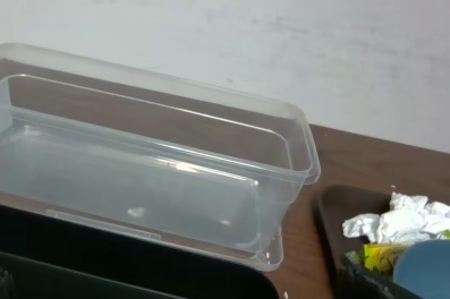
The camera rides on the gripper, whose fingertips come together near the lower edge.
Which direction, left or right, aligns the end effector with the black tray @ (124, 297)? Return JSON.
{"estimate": "left"}
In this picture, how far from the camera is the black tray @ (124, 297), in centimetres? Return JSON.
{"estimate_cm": 27.6}
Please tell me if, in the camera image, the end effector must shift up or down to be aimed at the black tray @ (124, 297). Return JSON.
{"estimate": "down"}
